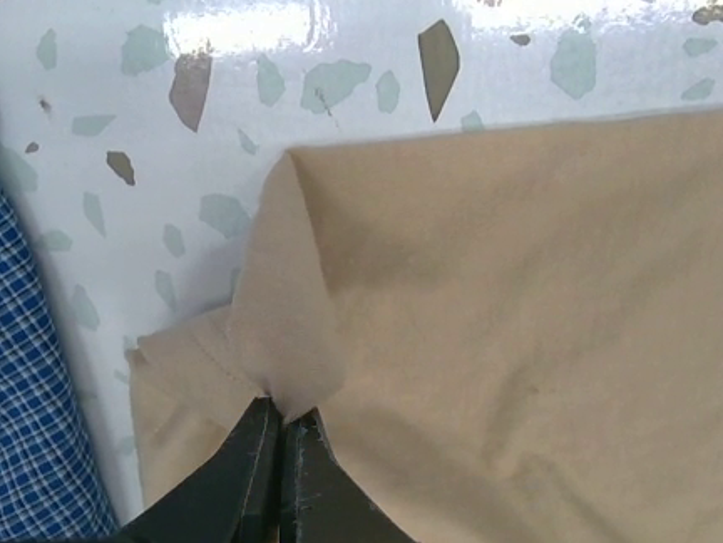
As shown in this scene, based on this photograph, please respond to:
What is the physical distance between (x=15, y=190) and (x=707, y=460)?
0.833 ft

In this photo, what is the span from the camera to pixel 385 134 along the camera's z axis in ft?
0.655

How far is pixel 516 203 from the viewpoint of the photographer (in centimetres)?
20.5

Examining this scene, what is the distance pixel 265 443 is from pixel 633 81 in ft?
0.484

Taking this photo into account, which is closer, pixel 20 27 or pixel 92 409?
pixel 20 27

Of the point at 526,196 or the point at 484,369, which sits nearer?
the point at 526,196

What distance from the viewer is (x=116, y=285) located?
223 mm

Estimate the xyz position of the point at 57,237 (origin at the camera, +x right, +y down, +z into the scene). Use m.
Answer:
(-0.105, -0.012, 0.219)

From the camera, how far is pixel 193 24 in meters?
0.195

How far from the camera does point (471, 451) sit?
235 millimetres

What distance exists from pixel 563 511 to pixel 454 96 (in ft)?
0.505

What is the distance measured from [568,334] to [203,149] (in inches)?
5.22

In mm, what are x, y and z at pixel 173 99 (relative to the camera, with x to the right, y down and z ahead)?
(-59, -53, 202)

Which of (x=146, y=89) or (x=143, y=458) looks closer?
(x=146, y=89)

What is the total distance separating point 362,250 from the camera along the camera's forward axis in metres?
0.214

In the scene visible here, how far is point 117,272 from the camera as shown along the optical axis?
221 millimetres

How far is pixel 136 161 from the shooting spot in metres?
0.209

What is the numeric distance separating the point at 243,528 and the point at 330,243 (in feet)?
0.469

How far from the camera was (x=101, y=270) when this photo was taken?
0.726ft

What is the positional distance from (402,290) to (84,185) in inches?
4.37

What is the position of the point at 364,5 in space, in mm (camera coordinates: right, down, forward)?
(0, -75, 189)
